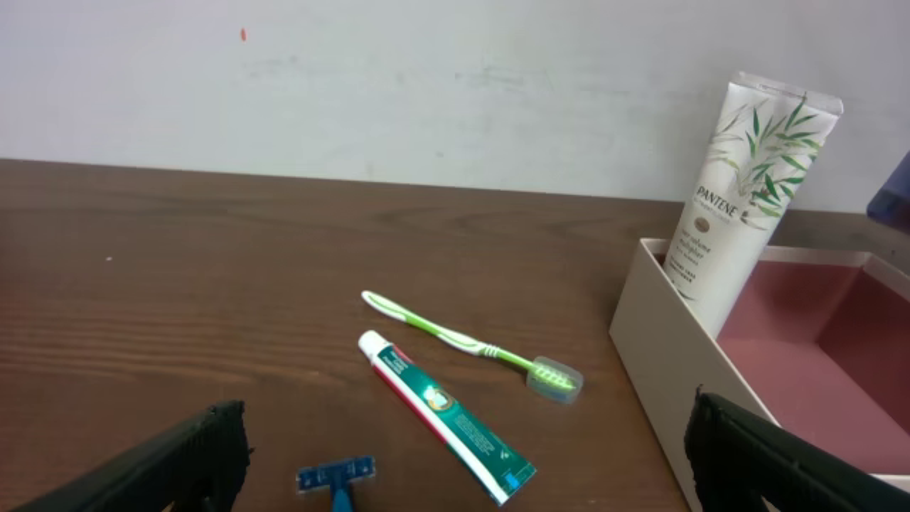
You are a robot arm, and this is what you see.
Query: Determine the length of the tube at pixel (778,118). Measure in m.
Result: 0.130 m
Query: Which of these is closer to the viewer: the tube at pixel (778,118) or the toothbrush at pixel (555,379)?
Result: The tube
